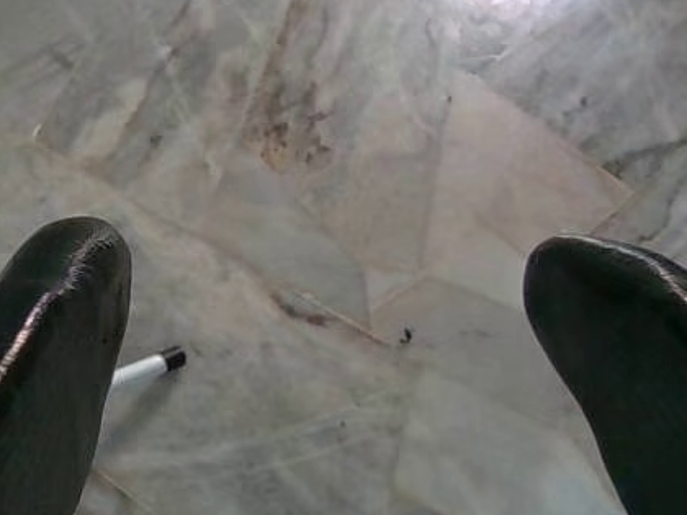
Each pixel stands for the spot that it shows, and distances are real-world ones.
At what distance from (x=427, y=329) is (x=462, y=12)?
607mm

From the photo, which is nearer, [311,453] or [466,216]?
[311,453]

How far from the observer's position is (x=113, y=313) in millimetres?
92

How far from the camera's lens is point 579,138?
1.005 m

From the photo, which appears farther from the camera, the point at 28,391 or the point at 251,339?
the point at 251,339

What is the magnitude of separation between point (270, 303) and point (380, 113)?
1.176 feet

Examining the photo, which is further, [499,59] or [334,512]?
[499,59]

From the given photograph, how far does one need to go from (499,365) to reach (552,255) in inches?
29.19

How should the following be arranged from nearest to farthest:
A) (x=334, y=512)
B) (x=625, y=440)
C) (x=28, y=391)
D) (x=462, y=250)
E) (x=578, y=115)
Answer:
(x=28, y=391), (x=625, y=440), (x=334, y=512), (x=462, y=250), (x=578, y=115)

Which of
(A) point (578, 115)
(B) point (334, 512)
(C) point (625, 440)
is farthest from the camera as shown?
(A) point (578, 115)

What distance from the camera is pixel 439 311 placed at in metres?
0.849

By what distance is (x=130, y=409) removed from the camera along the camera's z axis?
767mm

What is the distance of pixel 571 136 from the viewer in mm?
1006

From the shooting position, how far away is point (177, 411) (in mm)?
768

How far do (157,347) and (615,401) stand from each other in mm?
771

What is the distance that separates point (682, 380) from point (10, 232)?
944 millimetres

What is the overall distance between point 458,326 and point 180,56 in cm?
62.4

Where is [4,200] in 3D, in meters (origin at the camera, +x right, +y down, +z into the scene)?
(-0.480, -0.080, 0.902)

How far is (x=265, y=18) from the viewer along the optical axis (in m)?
1.114

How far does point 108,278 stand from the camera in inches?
3.46

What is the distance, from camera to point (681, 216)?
941mm

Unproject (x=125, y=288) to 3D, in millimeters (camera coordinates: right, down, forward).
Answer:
(-34, 5, 100)

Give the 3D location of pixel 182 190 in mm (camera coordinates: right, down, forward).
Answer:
(-229, -95, 922)
